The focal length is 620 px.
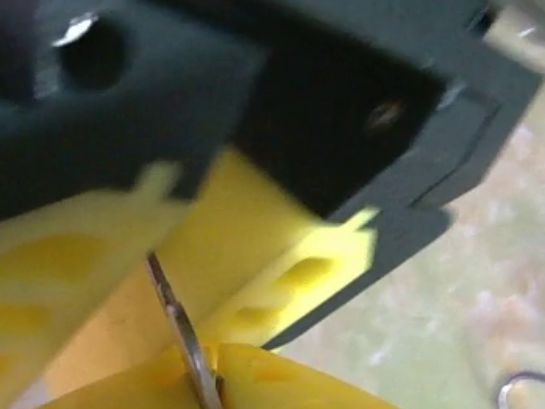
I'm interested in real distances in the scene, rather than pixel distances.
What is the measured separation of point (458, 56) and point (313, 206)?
0.03 meters

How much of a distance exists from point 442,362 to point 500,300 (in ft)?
0.14

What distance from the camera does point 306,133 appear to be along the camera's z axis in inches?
2.96

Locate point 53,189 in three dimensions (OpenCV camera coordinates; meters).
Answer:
(-0.019, -0.001, 0.052)

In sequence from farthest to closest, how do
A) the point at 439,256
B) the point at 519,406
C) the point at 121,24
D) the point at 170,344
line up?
the point at 439,256, the point at 519,406, the point at 170,344, the point at 121,24

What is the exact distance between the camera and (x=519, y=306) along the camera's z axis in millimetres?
333

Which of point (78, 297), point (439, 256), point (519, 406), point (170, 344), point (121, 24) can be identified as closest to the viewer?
point (121, 24)

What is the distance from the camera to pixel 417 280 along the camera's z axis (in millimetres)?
359

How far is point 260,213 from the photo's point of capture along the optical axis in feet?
0.26

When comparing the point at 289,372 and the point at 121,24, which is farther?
the point at 289,372

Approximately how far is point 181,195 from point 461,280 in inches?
12.36

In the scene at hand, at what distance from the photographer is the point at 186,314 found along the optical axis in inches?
3.24

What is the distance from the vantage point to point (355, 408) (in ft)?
0.24

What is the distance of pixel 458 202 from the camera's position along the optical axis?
36.8 centimetres

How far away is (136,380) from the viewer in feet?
0.26

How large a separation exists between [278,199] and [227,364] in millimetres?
24

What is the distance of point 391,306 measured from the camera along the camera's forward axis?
35.9 cm

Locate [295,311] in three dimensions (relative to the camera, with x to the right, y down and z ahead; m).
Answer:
(0.003, 0.016, 0.094)

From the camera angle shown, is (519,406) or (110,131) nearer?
(110,131)

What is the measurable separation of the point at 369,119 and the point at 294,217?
16mm

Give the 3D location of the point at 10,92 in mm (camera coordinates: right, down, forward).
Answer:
(-21, -9, 47)

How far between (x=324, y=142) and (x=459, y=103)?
16mm
